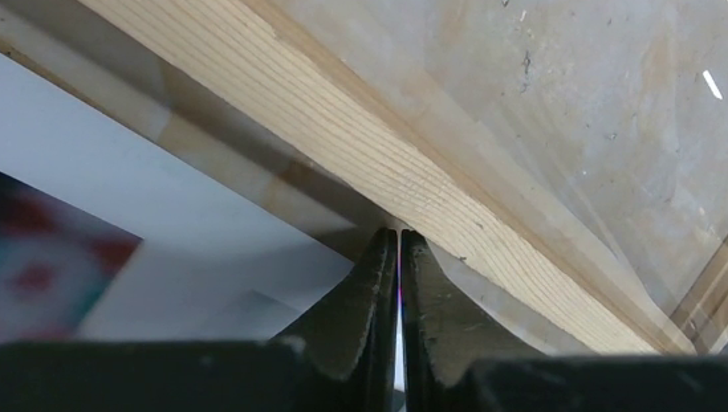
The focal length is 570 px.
<question>Let me know the depth of the point at (x=72, y=73).</question>
<answer>About 100mm</answer>
<question>Depth of the point at (x=348, y=39) from the viewer?</question>
<answer>About 124mm</answer>
<question>Along the viewing direction, how far away is the point at (x=458, y=54)?</question>
<answer>About 141mm</answer>
<question>How far away from the viewer does the point at (x=629, y=227) sit?</question>
<answer>About 217mm</answer>
<question>Tell which is farther away: the point at (x=507, y=66) or the point at (x=235, y=243).</question>
<answer>The point at (x=507, y=66)</answer>
<question>Please tell me the depth of the point at (x=520, y=247) as seen from the camera.</question>
<answer>About 157mm</answer>
